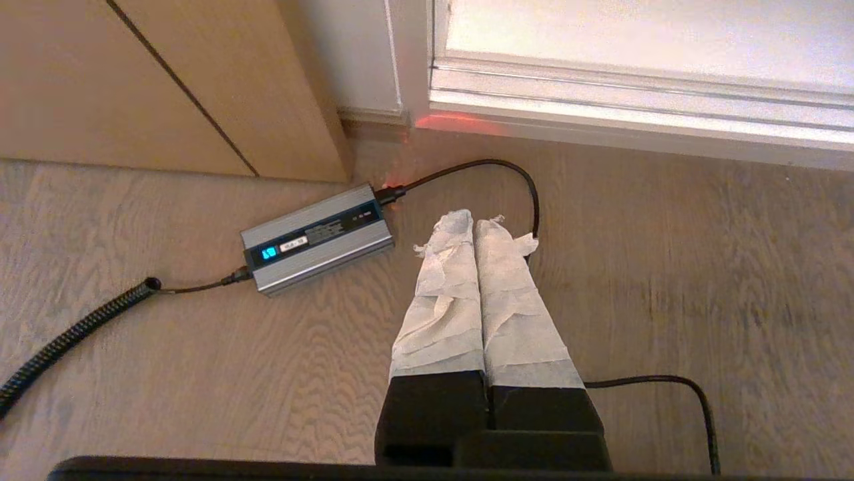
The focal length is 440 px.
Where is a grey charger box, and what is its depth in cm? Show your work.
Pixel: (324, 236)
Opposite edges: (249, 266), (382, 214)
Apparent size = √((382 - 249)² + (266 - 214)²) = 143 px
Physical size ≈ 22.6 cm
Depth = focal length × physical size / apparent size = 440 × 22.6 / 143 = 69.5 cm
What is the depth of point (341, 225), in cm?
71.4
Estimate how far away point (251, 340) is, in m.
0.717
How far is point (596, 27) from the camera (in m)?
0.795
